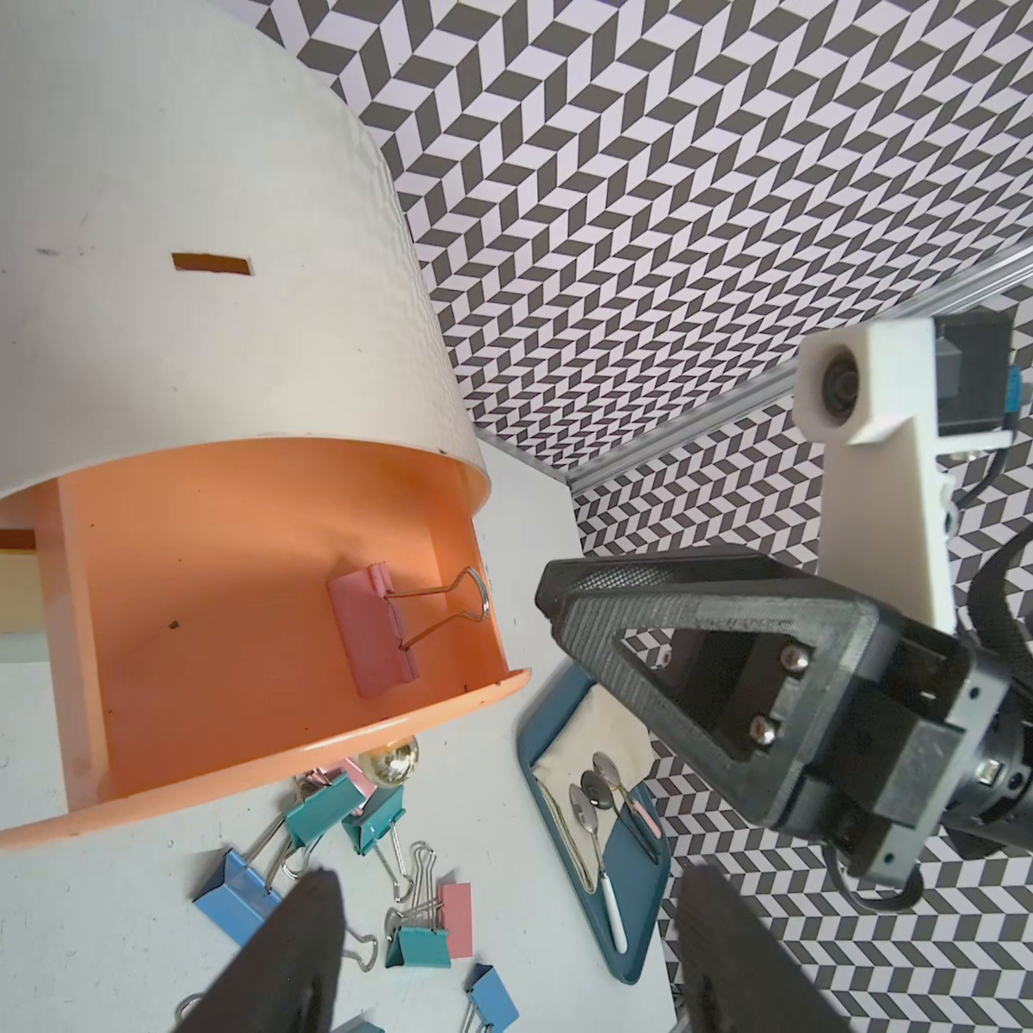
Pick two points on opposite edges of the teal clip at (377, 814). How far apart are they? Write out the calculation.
Real size ≈ 5.2 cm
Opposite edges: (351, 839), (402, 792)
Size in pixels = √((402 - 351)² + (839 - 792)²) = 69 px
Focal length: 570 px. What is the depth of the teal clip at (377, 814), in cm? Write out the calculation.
Distance = focal length × real size / size in pixels = 570 × 5.2 / 69 = 43.0 cm
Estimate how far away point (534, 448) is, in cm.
88.6
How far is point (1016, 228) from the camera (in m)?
0.649
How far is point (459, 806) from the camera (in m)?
0.541
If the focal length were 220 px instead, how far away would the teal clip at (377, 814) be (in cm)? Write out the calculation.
Distance = focal length × real size / size in pixels = 220 × 5.2 / 69 = 16.6 cm
